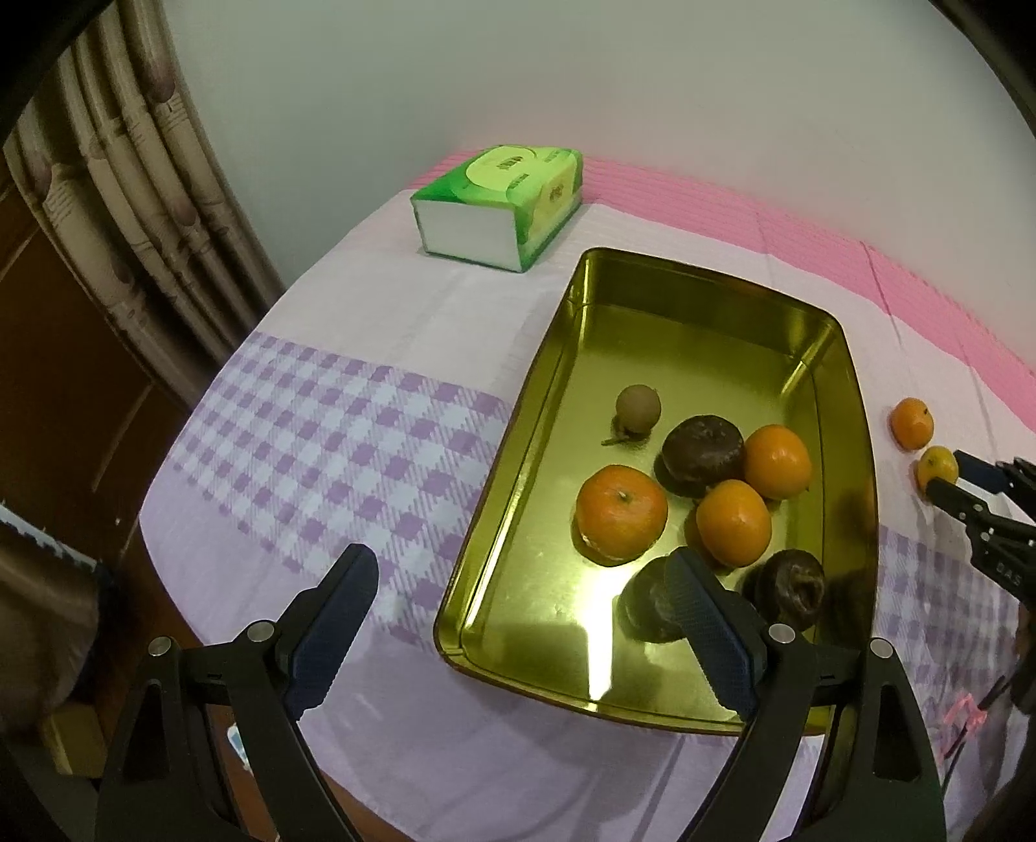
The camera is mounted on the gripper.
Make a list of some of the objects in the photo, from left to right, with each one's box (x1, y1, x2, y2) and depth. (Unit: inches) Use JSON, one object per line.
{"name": "green tissue pack", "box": [411, 146, 583, 271], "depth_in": 9.6}
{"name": "gold metal tray", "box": [435, 249, 877, 733], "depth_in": 6.6}

